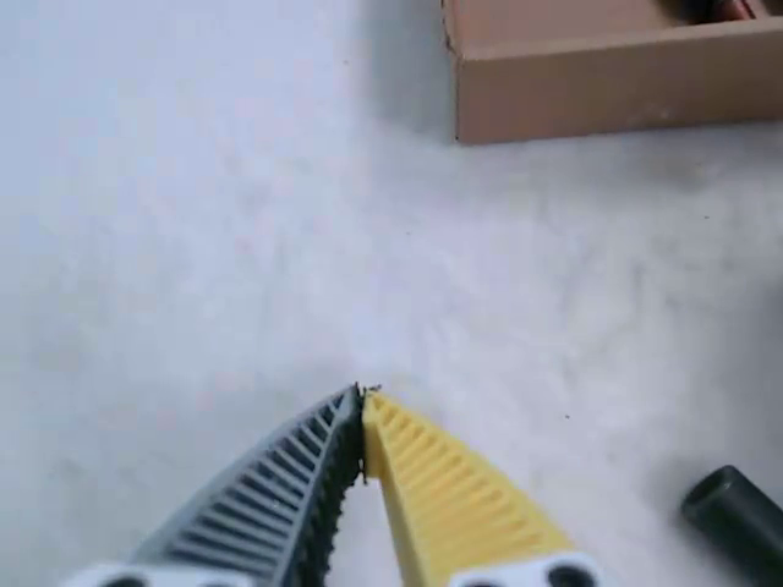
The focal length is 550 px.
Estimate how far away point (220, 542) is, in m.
0.082
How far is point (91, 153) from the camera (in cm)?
20.9
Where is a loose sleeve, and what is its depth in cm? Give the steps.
Position in the image: (734, 514)
Endpoints: (721, 552), (773, 502)
Size in the image = √((773 - 721)² + (552 - 502)²) = 72 px
True size ≈ 1.7 cm
Depth = focal length × true size / size in the image = 550 × 1.7 / 72 = 13.0 cm
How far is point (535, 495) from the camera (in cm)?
15.0
